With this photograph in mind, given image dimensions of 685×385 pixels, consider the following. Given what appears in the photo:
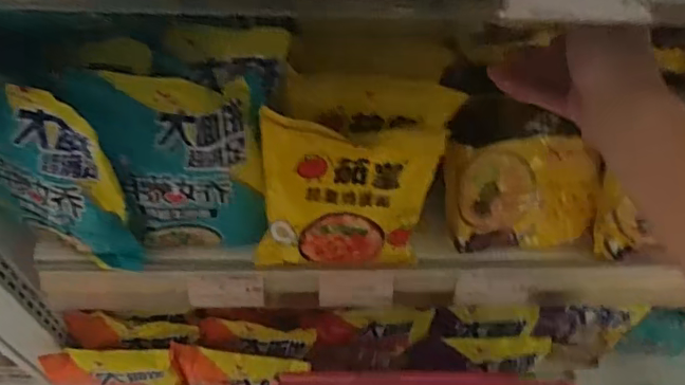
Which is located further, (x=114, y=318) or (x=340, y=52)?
(x=114, y=318)

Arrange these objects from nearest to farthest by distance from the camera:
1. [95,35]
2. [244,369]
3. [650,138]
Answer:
[650,138] < [95,35] < [244,369]

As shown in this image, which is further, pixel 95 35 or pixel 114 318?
pixel 114 318

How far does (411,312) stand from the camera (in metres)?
0.761

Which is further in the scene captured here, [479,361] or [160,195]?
[479,361]

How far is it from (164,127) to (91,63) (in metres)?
0.077

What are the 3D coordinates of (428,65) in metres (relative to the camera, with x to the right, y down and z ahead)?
(0.075, -0.111, 0.531)

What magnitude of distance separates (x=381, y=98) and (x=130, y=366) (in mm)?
455

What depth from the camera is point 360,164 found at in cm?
47.8

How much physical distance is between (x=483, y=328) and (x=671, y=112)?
1.634ft

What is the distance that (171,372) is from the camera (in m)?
0.726

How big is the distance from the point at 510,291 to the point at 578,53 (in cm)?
26.6

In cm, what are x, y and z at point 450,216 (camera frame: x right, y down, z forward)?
(10.1, 2.2, 56.5)

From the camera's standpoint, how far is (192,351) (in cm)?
72.0

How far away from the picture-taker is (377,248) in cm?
52.6

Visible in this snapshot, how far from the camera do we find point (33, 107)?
44.4 cm

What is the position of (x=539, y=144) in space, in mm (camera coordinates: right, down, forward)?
(174, -42, 537)

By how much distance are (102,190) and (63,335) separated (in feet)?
1.168

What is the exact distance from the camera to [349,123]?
51.2 centimetres

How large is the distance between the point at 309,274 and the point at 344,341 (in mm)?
233

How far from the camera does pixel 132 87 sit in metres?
0.452

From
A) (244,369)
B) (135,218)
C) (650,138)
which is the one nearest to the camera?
(650,138)

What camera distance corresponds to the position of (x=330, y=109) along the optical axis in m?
0.506
